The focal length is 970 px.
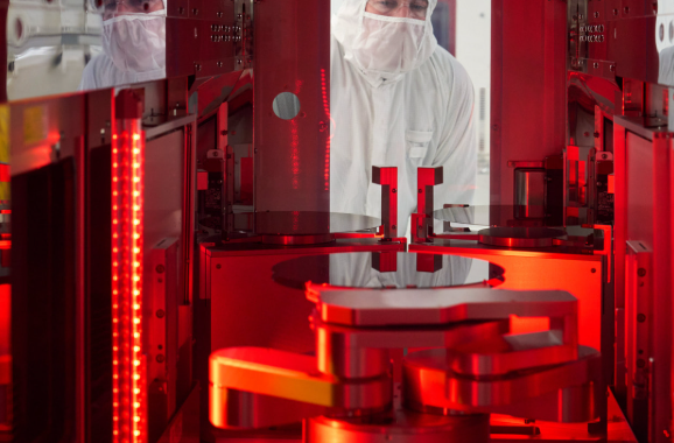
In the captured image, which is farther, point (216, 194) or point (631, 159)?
point (216, 194)

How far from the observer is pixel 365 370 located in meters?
1.57

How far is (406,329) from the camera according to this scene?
1.56 meters

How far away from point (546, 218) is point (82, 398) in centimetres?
229

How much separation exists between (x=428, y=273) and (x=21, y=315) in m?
1.17

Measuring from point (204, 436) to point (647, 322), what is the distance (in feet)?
5.05

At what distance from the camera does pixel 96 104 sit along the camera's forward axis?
172 cm

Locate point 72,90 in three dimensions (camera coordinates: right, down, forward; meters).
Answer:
(-0.51, -0.25, 1.91)

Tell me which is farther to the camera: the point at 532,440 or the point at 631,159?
the point at 532,440

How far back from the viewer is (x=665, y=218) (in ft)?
6.68

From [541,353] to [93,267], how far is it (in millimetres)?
805

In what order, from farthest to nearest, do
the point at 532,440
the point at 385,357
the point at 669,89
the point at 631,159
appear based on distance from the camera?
the point at 532,440 > the point at 631,159 > the point at 669,89 > the point at 385,357

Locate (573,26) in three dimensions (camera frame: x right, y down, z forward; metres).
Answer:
(0.94, -0.78, 3.80)

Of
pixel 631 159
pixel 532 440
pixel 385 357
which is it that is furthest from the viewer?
pixel 532 440

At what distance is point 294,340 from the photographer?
3219mm

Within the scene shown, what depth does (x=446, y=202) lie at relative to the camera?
4.06m

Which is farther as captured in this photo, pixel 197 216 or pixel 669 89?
pixel 197 216

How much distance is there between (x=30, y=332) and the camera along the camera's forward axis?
1501 mm

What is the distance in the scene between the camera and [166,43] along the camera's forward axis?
3.01m

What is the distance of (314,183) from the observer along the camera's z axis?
404 cm

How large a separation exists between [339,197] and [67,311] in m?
2.44

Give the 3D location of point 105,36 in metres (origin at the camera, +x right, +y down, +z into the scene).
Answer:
(-0.55, -0.44, 2.37)

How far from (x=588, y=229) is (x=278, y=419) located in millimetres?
2033
